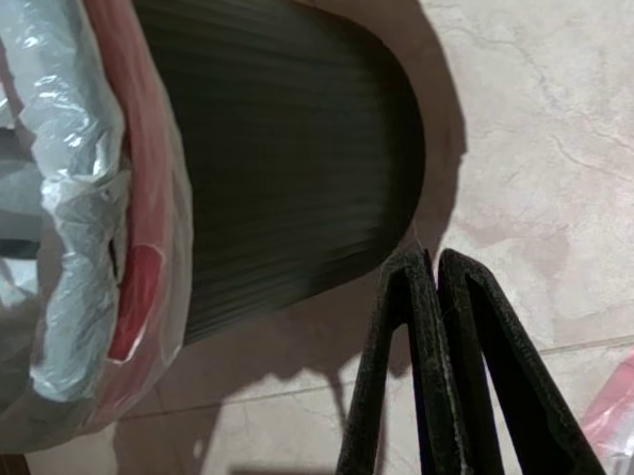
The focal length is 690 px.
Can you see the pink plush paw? no
Estimate the distance from the camera to point column 446, row 74. 44.5 cm
Locate a black bin and estimate the distance from the camera (centimeters). column 275, row 157, 35.4 cm
Which has the lower depth value, point column 215, row 65 or point column 51, row 371? point column 51, row 371
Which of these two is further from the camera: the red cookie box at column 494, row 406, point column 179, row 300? I don't see any red cookie box in this image.
